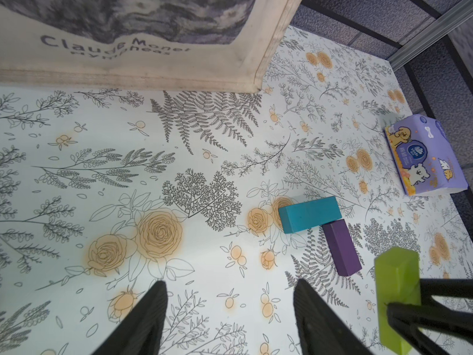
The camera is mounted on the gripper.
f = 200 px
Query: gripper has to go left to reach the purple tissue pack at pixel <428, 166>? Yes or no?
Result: no
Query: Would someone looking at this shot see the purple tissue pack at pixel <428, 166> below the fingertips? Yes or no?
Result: no
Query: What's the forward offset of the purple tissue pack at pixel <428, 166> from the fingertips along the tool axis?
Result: around 9.9 inches
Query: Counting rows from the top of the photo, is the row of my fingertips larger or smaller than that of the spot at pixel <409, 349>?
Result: smaller
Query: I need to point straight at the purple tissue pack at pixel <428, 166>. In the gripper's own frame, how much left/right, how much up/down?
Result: right: 13.7 inches / down: 2.1 inches
